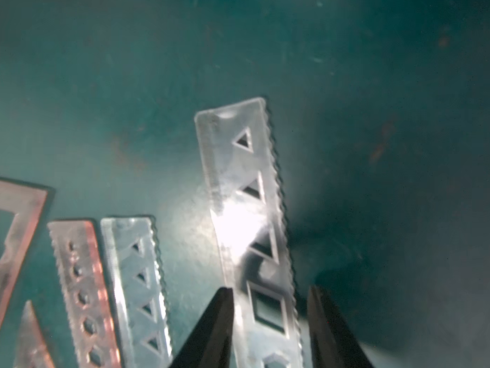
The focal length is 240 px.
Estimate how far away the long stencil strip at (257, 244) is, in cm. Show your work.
Physical size ≈ 3.1 cm
Endpoints: (219, 251), (286, 240)
Apparent size = √((286 − 219)² + (251 − 240)²) = 68 px
Depth = focal length × physical size ÷ apparent size = 240 × 3.1 ÷ 68 = 10.9 cm
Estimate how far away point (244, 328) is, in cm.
10.9
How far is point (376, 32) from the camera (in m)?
0.083
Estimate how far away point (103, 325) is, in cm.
13.3
